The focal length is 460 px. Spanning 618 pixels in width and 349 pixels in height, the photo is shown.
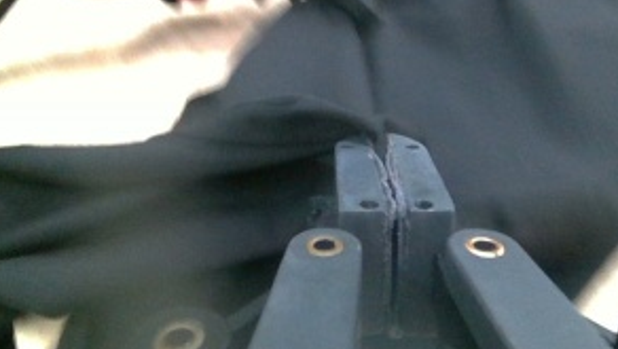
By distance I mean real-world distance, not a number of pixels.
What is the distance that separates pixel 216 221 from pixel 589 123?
20.5 centimetres

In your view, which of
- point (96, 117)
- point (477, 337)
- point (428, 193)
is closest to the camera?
point (477, 337)

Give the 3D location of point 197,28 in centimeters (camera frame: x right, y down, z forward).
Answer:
(-8.3, -10.9, 34.2)

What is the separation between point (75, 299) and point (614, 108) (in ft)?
0.95

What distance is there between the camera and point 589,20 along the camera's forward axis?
286 millimetres

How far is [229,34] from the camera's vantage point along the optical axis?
334mm

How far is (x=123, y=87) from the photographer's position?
11.99 inches

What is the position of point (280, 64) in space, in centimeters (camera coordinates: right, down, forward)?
(-1.7, -6.7, 27.9)

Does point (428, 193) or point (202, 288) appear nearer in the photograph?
point (428, 193)

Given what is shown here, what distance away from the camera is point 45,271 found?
20.7 centimetres

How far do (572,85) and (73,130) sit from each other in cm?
29.7

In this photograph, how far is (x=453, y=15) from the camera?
30.1 cm

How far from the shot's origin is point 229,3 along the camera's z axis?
362 mm

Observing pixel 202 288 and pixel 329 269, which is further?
pixel 202 288

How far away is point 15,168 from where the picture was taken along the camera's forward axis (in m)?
0.22

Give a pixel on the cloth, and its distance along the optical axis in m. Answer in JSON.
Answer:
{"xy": [574, 28], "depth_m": 0.280}

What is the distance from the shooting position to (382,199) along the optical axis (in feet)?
0.27

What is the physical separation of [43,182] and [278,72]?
135 mm
